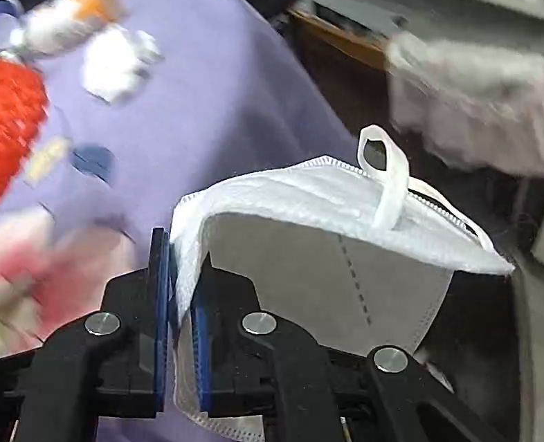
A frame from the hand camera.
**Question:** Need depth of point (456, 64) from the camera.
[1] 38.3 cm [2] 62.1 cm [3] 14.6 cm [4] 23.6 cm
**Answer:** 2

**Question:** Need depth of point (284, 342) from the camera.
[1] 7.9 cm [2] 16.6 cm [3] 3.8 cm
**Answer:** 1

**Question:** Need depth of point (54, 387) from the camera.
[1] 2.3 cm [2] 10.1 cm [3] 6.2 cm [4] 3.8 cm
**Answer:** 3

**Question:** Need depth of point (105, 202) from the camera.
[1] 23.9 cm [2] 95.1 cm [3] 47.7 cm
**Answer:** 1

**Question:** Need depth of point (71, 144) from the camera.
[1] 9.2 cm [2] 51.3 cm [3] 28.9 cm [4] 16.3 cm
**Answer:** 3

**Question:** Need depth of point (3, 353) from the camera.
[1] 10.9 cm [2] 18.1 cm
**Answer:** 2

